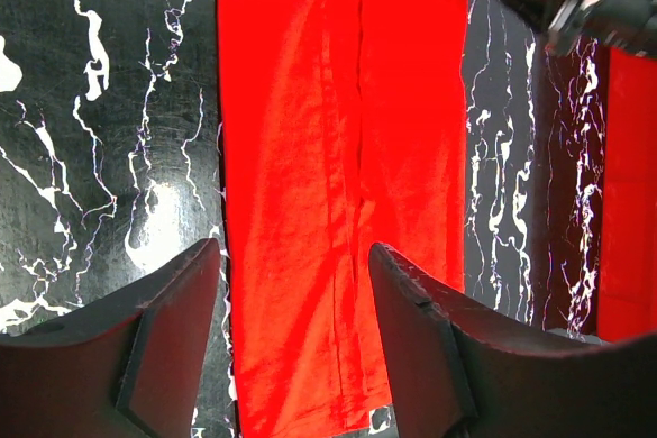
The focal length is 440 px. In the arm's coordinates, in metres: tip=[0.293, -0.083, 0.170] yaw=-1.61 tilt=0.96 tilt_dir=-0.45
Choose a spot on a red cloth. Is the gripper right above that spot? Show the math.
Red cloth: at (344, 14)
Going straight down, the gripper lands at: (173, 218)
Error right in the image ≈ 0.125 m
Error up in the image ≈ 0.156 m
Image right, in the arm's axes = (cos(yaw), sin(yaw)) = (cos(-1.61), sin(-1.61)) = (-0.039, -0.999)
Image up, in the arm's axes = (-sin(yaw), cos(yaw)) = (0.999, -0.039)
Move = error right · image right + error up · image up = 0.125 · (-0.039, -0.999) + 0.156 · (0.999, -0.039) = (0.151, -0.131) m
New position = tip + move = (0.293, -0.083) + (0.151, -0.131) = (0.444, -0.214) m
Distance to move = √(0.151² + (-0.131)²) = 0.200 m
Lined up (within 0.02 m)? 0.200 ≥ 0.02, so no
